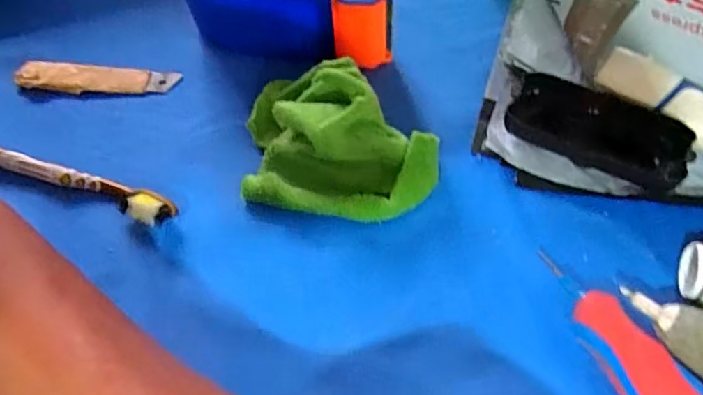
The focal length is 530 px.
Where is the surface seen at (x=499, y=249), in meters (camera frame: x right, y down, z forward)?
(0.087, 0.031, 0.312)

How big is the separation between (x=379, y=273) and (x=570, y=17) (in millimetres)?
226

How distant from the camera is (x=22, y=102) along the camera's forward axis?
1.248 ft

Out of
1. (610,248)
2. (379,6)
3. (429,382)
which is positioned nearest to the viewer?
(429,382)

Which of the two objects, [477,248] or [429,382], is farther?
[477,248]

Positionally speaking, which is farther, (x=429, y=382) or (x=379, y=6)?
(x=379, y=6)

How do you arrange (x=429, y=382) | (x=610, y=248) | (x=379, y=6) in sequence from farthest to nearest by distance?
1. (x=379, y=6)
2. (x=610, y=248)
3. (x=429, y=382)

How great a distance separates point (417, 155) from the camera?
318mm

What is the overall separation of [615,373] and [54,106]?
1.266 ft

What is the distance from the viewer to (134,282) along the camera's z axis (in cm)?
31.7

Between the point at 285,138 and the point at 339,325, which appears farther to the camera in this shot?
the point at 285,138

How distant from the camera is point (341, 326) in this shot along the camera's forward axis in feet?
0.974

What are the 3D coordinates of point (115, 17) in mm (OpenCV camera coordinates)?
(-187, -144, 432)

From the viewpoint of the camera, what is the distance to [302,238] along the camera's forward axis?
0.322 m

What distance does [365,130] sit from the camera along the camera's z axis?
0.318 meters

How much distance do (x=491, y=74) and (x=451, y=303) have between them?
171mm

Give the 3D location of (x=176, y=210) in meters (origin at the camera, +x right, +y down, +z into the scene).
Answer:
(-0.104, 0.007, 0.329)

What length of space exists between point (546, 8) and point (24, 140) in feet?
1.209

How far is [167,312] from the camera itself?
305 mm

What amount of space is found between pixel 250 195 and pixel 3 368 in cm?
14.4

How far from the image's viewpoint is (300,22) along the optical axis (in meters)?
0.364

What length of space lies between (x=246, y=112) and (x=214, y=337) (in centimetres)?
15.1

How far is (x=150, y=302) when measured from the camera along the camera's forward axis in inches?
12.18
